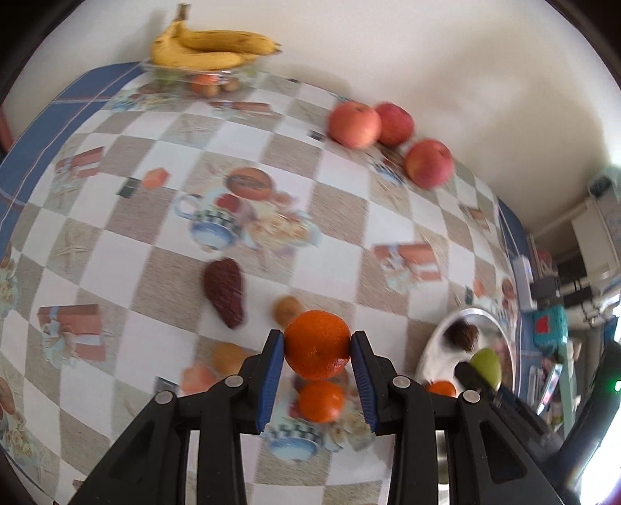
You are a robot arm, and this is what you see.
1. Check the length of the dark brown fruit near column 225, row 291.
4.9 cm
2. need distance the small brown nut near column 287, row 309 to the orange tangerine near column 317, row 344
7.1 cm
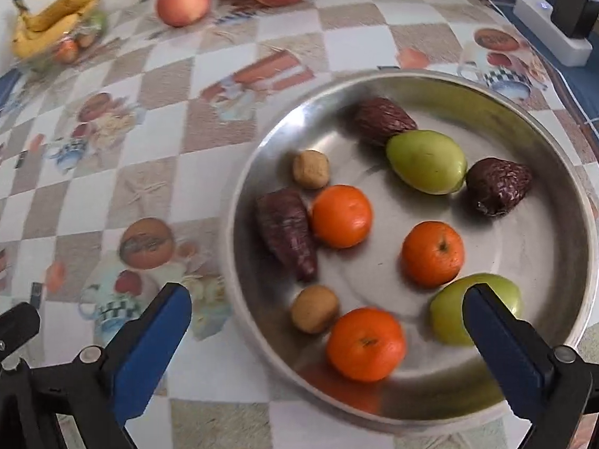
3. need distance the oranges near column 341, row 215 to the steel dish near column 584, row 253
15.8 cm
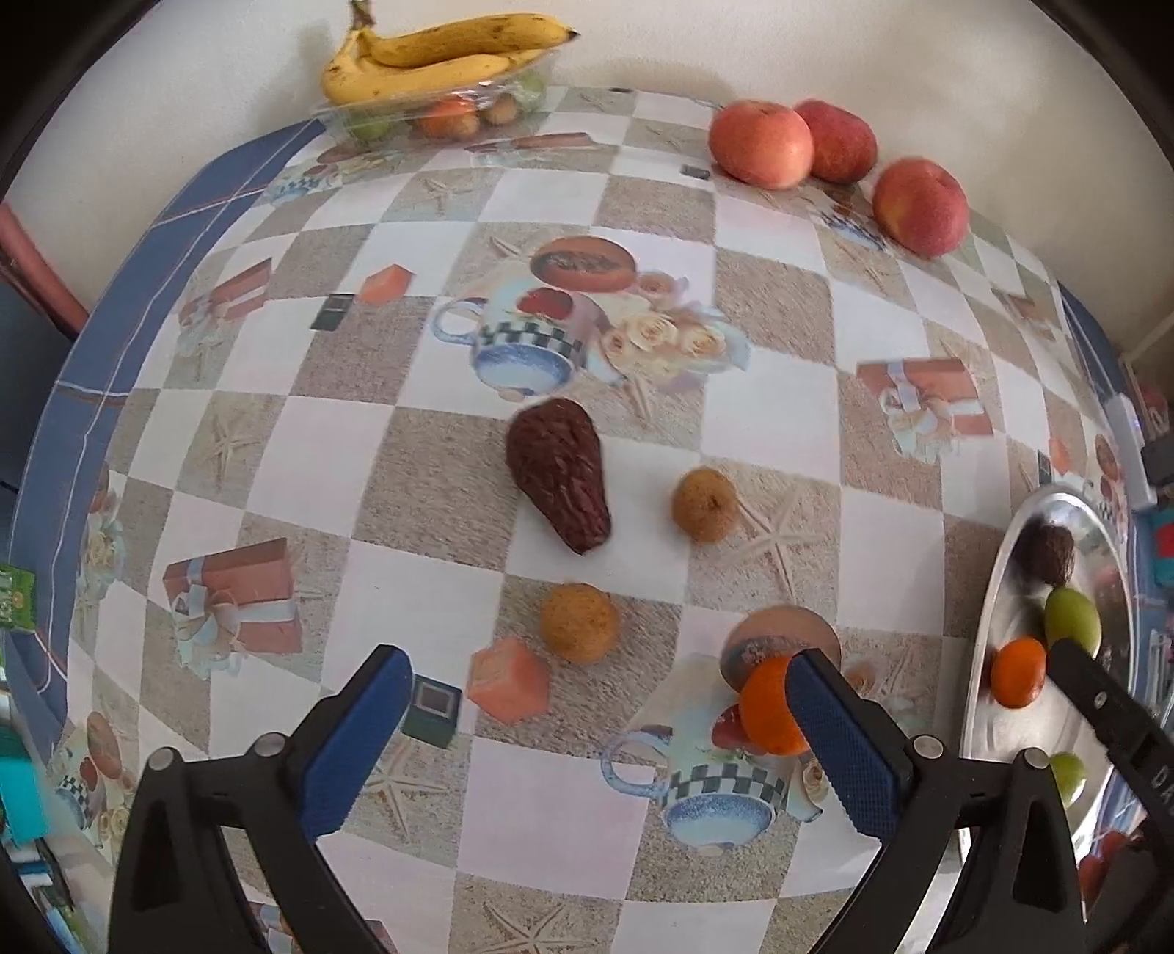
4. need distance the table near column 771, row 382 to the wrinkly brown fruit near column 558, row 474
11.2 cm
